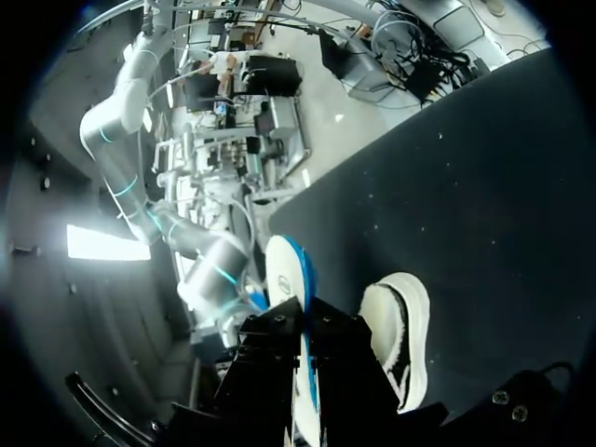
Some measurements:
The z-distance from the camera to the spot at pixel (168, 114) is 361.6 cm.
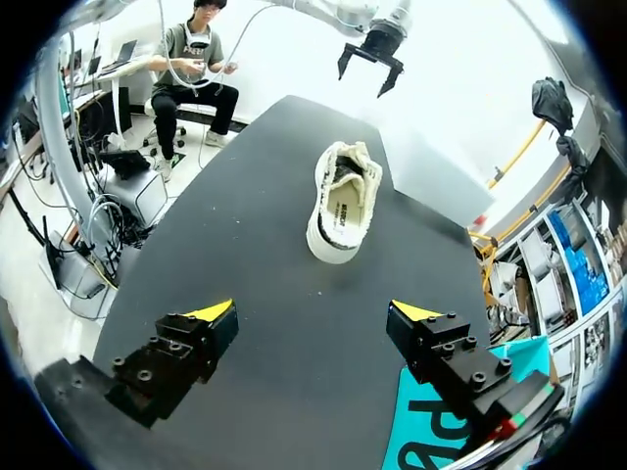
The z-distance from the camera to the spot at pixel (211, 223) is 25.5 cm.
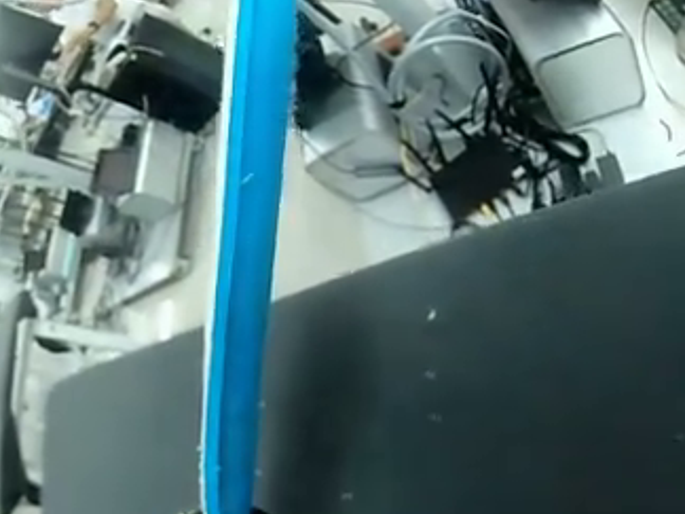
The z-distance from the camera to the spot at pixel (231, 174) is 6.9 cm.
